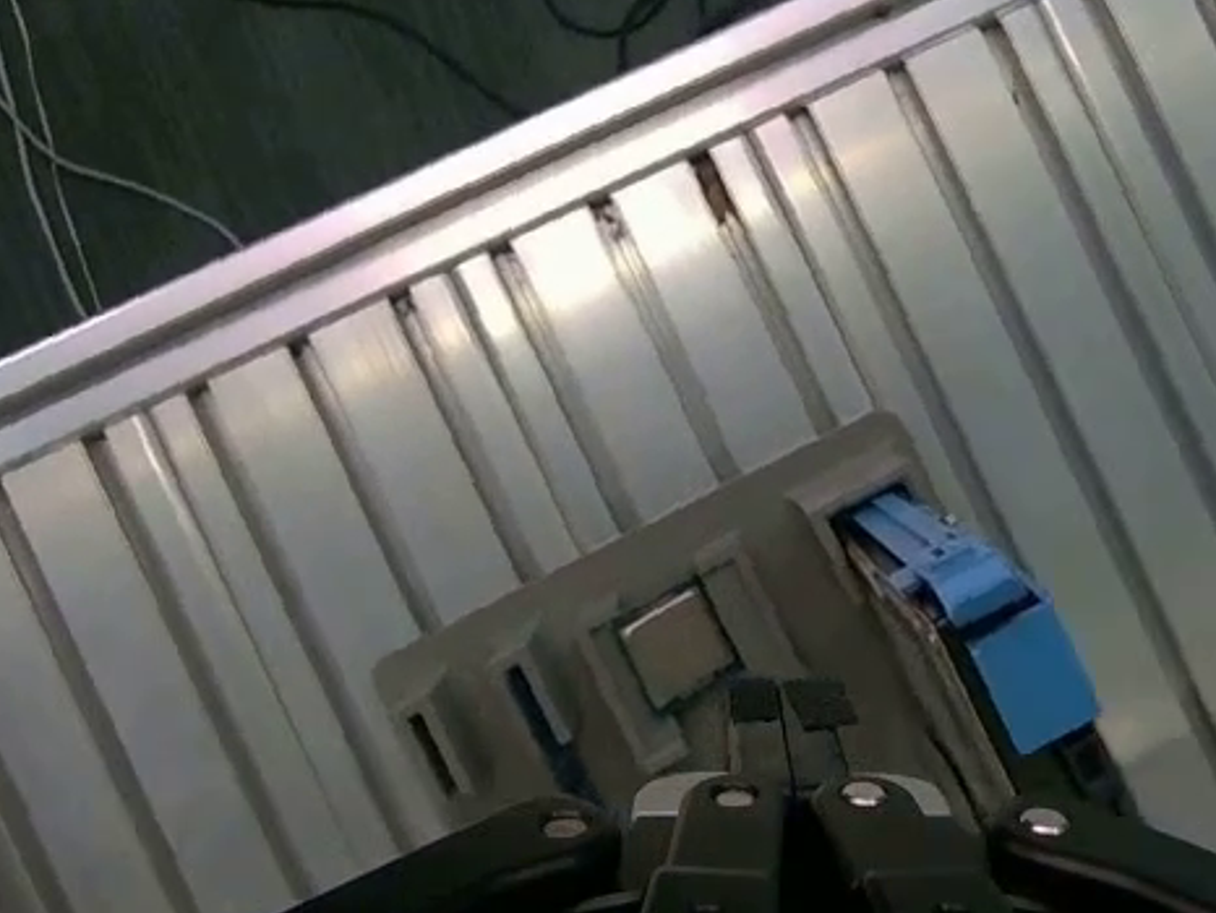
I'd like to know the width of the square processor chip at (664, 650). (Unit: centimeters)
Roughly 3.2 centimeters.
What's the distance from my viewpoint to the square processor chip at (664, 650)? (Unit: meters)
It's 0.356 meters away.
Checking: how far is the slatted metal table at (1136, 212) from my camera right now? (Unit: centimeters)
Looks like 38.9 centimeters.
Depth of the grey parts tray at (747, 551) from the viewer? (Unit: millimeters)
It's roughly 367 millimeters from the lens.
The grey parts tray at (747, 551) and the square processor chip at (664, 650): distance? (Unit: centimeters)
I'd say 4.4 centimeters.
